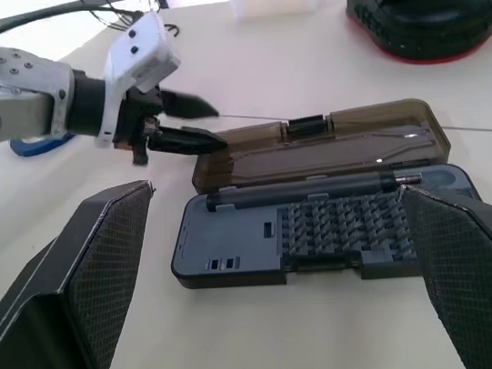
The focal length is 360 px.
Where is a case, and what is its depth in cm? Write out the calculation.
Location: (230, 244)
Edges: (187, 204), (471, 183)
Span in pixels = √((471 − 187)² + (204 − 183)²) = 285 px
Real span ≈ 20.5 cm
Depth = focal length × real span ÷ span in pixels = 360 × 20.5 ÷ 285 = 25.9 cm
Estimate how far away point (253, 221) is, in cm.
26.7
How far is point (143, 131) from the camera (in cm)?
30.3
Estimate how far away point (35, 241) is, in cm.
34.4
